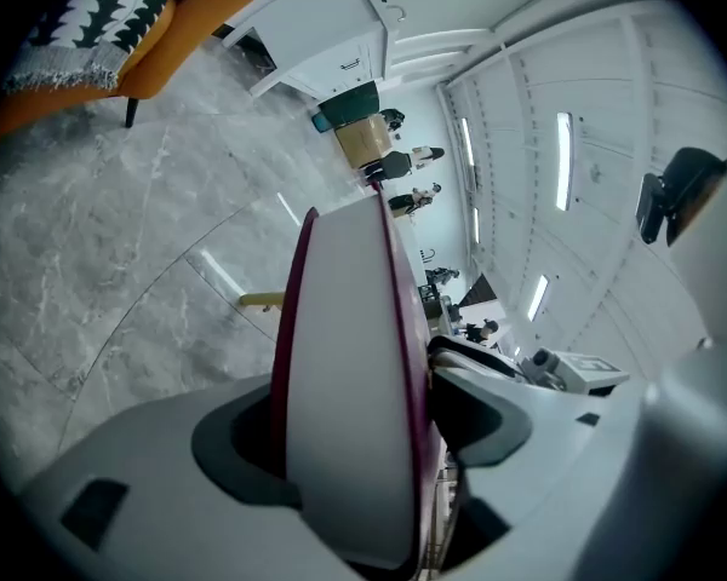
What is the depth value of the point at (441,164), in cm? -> Approx. 435.2 centimeters.
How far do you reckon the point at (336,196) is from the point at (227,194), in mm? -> Approx. 1123 millimeters.
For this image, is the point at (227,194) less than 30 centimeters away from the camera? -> Nope.
